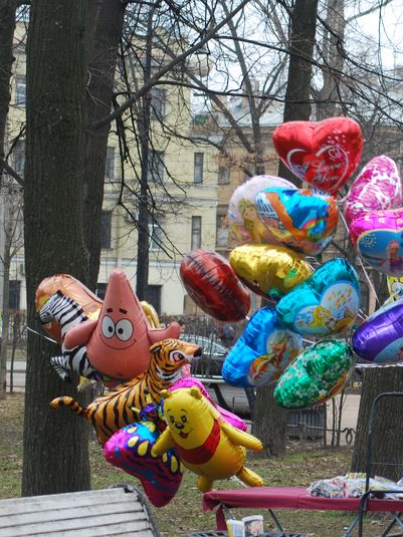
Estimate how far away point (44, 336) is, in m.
10.893
